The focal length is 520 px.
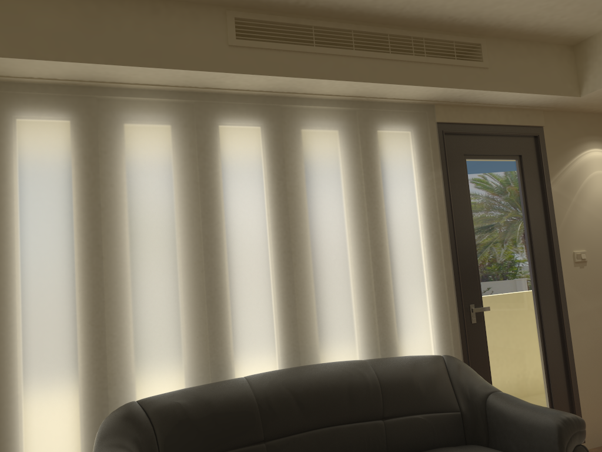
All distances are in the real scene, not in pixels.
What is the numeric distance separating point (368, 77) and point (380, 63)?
0.14 m

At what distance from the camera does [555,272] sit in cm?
399

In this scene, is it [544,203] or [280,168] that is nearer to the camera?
[280,168]

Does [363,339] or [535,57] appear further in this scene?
[535,57]

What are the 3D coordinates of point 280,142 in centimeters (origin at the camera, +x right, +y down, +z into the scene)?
(-13, -53, 331)

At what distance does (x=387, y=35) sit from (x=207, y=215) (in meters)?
1.64

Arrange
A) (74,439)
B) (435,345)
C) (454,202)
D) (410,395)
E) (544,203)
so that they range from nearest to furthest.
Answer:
(74,439), (410,395), (435,345), (454,202), (544,203)

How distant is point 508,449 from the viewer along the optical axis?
9.16 ft

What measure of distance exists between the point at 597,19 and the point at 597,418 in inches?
114

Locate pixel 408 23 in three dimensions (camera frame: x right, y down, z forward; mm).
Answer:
(695, -1309, 3378)

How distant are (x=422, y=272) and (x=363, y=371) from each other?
36.1 inches

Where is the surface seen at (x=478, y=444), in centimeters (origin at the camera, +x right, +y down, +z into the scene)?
(102, 125, 298)

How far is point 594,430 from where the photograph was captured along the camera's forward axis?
3913mm

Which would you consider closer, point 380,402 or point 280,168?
point 380,402

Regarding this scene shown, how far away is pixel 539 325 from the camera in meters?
3.91

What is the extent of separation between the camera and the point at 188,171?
308 centimetres

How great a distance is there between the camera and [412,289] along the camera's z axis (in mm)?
3504

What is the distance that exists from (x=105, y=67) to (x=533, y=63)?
2.92m

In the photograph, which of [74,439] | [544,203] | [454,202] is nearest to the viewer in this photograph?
[74,439]

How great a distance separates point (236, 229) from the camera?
3.13 meters

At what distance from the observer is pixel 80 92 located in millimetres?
2922

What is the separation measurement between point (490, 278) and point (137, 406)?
2.58 m

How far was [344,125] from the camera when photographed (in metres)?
3.48
